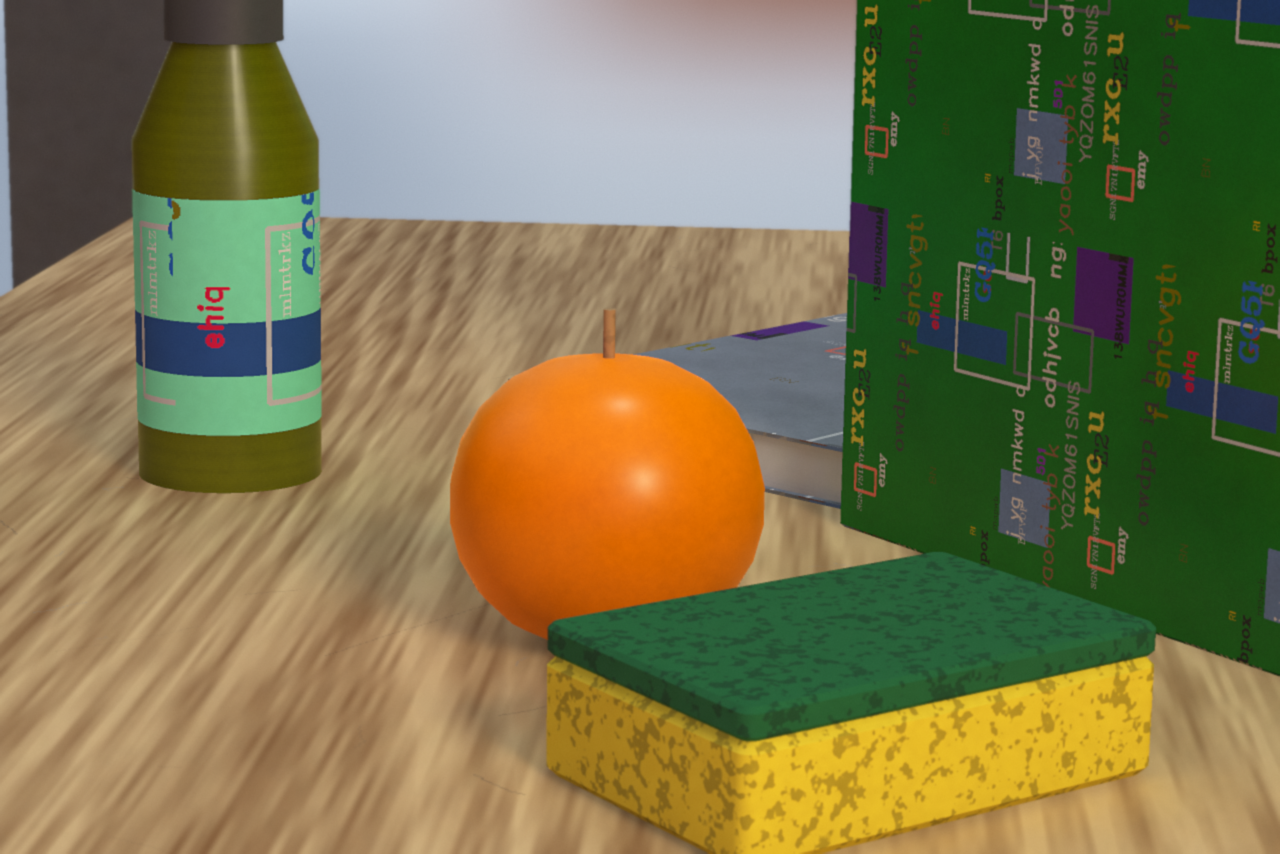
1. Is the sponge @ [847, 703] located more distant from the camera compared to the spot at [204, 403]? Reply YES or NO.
NO.
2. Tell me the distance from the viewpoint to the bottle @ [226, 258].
0.720 m.
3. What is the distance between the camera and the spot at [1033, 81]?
0.635 m.
